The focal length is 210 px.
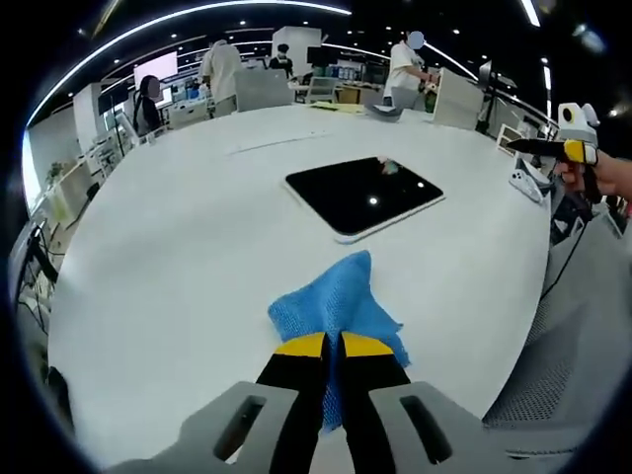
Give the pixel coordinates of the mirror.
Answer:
(363, 193)

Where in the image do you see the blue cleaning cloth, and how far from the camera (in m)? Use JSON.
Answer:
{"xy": [334, 299], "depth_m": 0.128}

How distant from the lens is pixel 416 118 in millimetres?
964

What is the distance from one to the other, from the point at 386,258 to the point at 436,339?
9.8 centimetres

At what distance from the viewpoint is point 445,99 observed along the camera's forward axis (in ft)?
2.756

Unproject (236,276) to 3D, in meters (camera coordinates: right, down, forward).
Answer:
(-0.087, 0.033, 0.186)

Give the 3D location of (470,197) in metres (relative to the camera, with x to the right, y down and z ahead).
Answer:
(0.277, -0.085, 0.329)

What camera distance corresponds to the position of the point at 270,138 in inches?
18.59

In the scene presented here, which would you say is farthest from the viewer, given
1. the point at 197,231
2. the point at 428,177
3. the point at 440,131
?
the point at 440,131

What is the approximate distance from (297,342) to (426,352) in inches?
4.45

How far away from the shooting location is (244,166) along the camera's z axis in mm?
353

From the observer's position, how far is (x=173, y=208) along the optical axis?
0.257 m

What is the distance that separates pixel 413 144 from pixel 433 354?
21.95 inches

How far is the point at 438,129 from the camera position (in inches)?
31.59

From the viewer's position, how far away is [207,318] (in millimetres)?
151

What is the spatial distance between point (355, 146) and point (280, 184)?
23.5cm

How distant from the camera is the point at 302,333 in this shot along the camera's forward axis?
121 mm

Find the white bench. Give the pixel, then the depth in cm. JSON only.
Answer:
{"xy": [178, 267], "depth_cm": 18.5}

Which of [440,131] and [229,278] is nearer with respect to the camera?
[229,278]

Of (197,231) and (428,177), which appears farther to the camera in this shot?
(428,177)
